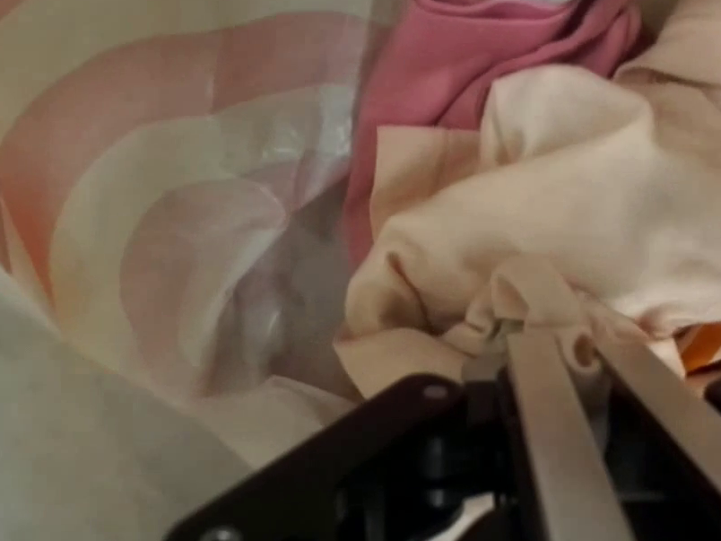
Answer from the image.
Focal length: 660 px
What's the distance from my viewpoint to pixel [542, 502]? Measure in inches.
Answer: 3.2 inches
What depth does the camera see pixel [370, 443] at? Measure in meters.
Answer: 0.104 meters
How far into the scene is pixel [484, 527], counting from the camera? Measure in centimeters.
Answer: 9.0 centimeters
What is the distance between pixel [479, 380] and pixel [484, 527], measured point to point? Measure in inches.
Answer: 1.9 inches
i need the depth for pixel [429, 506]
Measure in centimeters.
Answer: 12.1 centimeters
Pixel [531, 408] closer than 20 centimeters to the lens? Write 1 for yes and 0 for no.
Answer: 1
